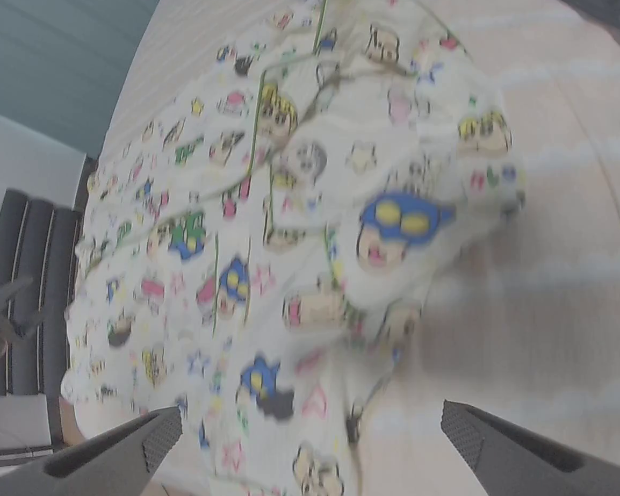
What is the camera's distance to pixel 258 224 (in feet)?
0.74

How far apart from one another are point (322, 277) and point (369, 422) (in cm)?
9.6

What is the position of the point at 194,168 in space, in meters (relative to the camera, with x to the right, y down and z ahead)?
(-0.126, -0.089, 0.288)

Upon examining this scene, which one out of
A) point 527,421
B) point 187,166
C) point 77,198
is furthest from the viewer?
point 77,198

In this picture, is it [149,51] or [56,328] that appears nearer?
[149,51]

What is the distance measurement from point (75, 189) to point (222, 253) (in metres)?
2.15

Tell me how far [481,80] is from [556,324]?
0.583 ft

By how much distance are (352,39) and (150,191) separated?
11.74 inches

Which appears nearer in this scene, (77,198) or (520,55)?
(520,55)

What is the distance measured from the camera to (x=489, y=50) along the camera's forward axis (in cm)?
18.1

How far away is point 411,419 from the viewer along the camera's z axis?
5.59 inches

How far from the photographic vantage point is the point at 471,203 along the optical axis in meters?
0.14

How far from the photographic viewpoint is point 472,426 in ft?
0.23

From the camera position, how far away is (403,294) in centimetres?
16.1

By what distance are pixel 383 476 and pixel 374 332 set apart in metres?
0.10

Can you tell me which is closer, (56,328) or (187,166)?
(187,166)

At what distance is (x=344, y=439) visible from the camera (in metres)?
0.15

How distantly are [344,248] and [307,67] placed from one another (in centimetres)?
15.3

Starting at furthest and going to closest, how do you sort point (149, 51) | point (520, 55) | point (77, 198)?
point (77, 198), point (149, 51), point (520, 55)

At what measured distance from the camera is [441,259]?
14.7 cm

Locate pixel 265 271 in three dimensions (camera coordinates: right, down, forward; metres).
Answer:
(-0.034, 0.018, 0.212)

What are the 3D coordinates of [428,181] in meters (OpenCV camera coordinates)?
(0.076, -0.043, 0.170)

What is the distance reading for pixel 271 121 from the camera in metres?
0.22
